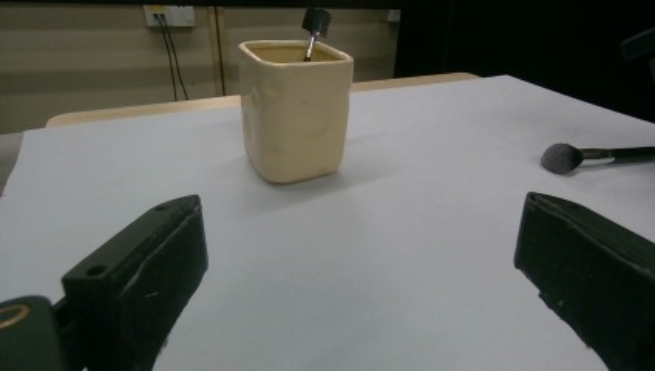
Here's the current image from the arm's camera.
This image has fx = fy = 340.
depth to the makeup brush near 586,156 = 14 in
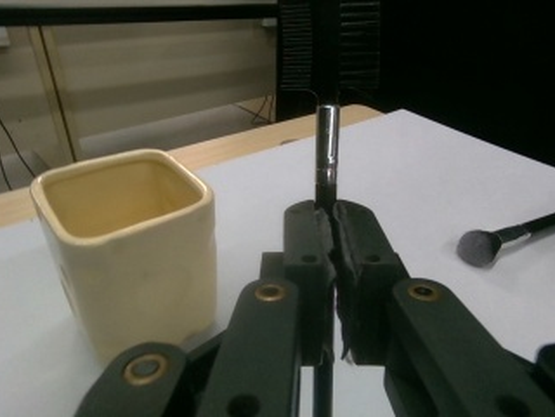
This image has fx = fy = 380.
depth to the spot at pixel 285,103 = 60 in
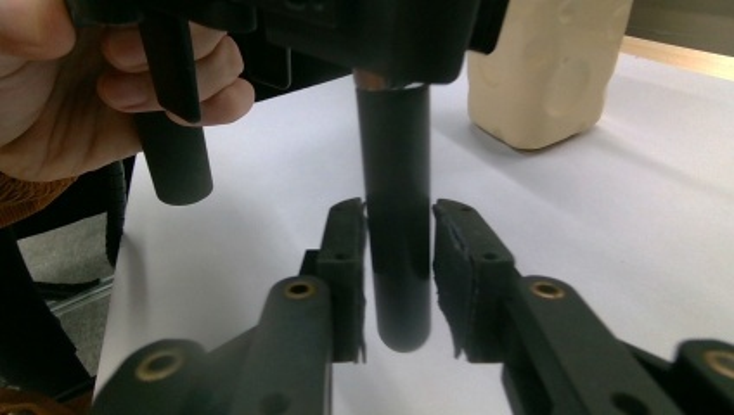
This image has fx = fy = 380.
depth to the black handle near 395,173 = 3 in
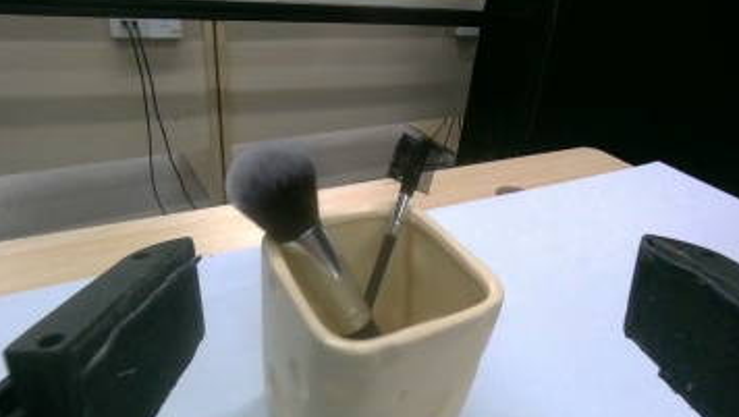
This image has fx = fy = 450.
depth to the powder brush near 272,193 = 7 in
